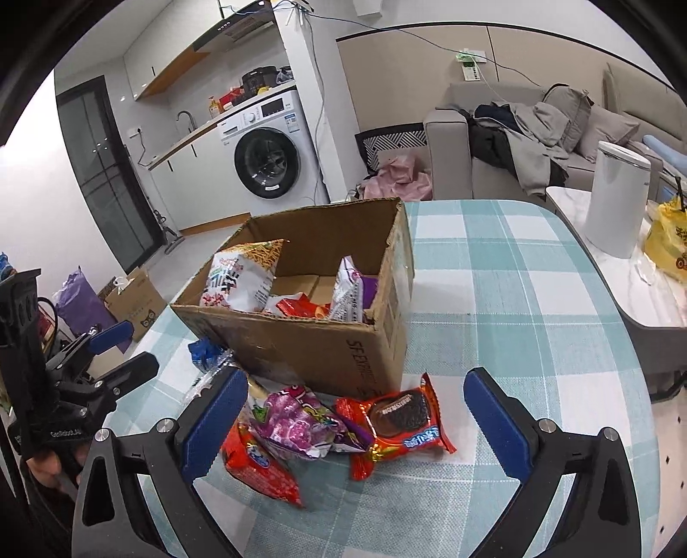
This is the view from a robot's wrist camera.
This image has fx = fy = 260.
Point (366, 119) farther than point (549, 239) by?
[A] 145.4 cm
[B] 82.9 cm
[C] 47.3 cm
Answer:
A
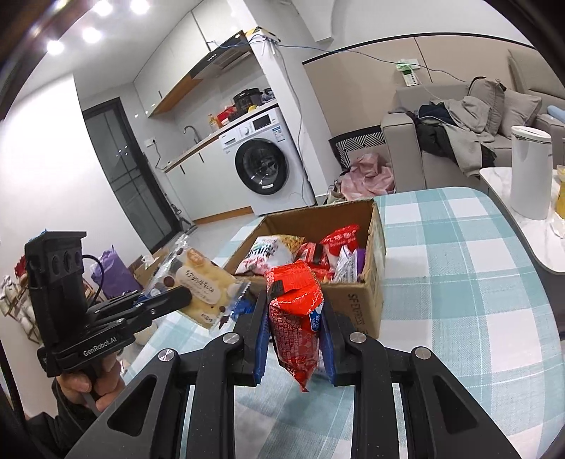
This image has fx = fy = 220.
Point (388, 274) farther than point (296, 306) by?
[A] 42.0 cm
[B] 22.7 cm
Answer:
B
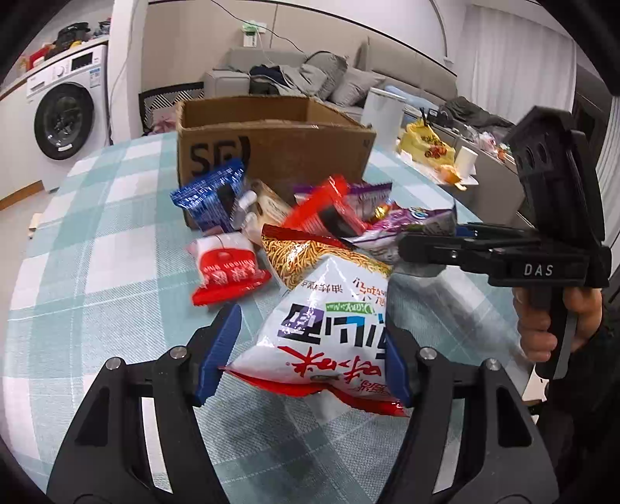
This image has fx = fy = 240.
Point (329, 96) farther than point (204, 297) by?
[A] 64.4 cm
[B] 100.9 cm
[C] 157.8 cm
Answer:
C
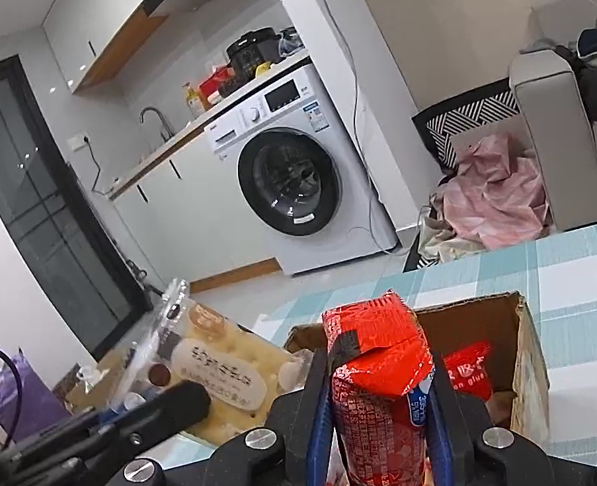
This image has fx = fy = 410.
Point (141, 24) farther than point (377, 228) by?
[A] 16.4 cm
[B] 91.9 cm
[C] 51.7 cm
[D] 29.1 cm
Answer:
C
